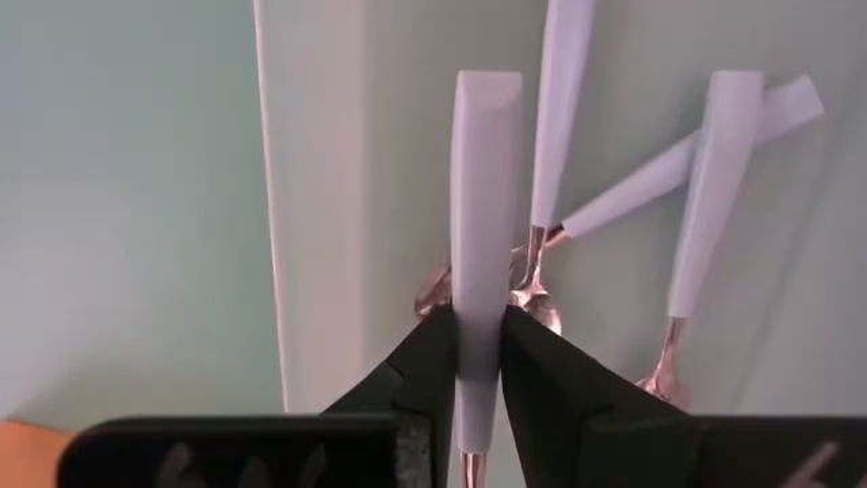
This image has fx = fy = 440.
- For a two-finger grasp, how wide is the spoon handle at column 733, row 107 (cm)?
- 1.6 centimetres.
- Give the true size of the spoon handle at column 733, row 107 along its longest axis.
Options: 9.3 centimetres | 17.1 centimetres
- 9.3 centimetres
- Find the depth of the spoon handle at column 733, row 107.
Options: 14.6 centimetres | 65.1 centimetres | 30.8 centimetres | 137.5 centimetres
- 14.6 centimetres
